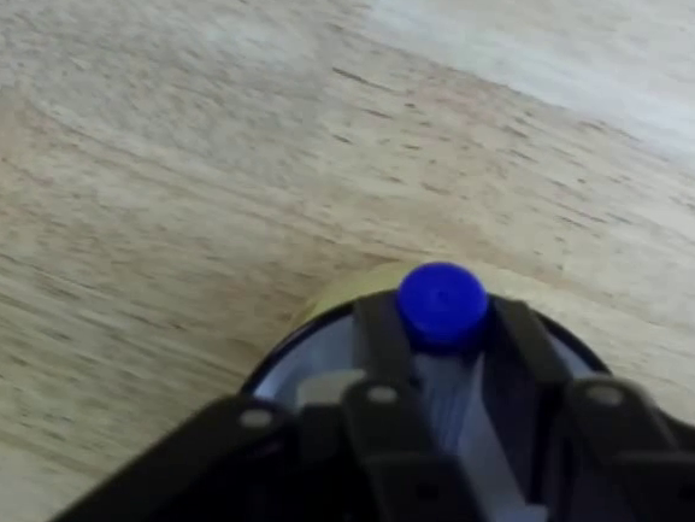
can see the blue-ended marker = Y
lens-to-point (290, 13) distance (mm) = 267
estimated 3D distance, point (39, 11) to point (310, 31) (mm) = 84
